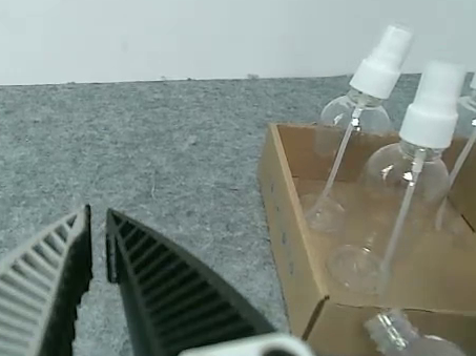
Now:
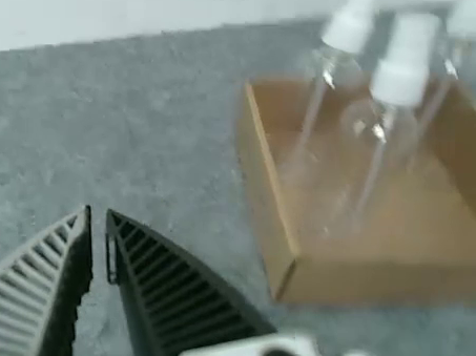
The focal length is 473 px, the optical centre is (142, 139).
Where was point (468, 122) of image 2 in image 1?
out of view
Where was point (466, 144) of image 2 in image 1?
out of view
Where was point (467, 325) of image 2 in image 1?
out of view
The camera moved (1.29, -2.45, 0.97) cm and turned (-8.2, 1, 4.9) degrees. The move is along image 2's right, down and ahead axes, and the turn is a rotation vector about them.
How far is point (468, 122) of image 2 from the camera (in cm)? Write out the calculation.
Match in image 1: out of view, so can't triangulate
Depth ≈ 32.8 cm
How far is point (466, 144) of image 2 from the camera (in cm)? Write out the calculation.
Match in image 1: out of view, so can't triangulate
Depth ≈ 32.7 cm
